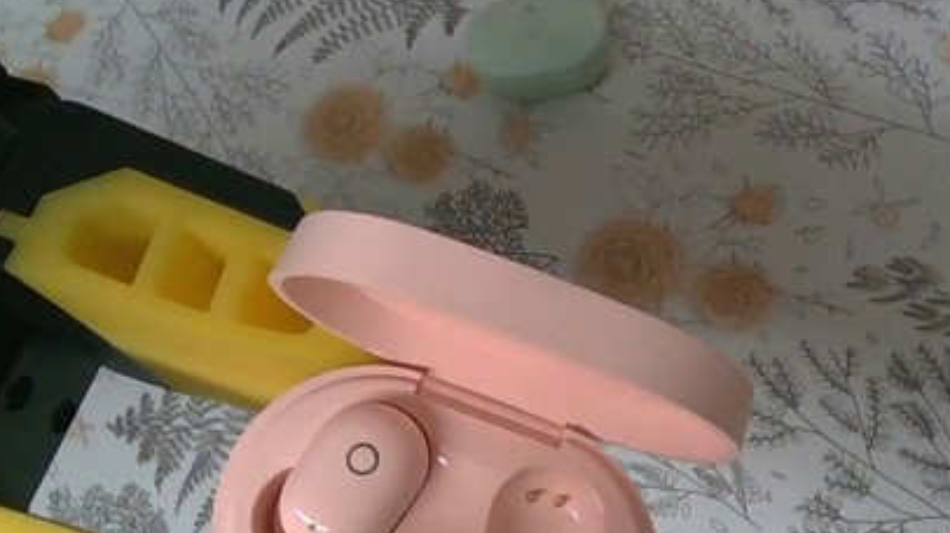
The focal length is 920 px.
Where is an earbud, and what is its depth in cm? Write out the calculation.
Location: (352, 487)
Endpoints: (305, 450), (400, 517)
Size in pixels = √((400 - 305)² + (517 - 450)²) = 116 px
Actual size ≈ 1.5 cm
Depth = focal length × actual size / size in pixels = 920 × 1.5 / 116 = 11.9 cm
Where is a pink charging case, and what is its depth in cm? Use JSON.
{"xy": [445, 466], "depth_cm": 12.0}
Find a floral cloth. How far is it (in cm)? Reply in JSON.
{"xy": [934, 139], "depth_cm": 35.0}
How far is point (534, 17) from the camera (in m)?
0.373
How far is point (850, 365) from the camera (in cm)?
32.7
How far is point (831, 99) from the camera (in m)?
0.364
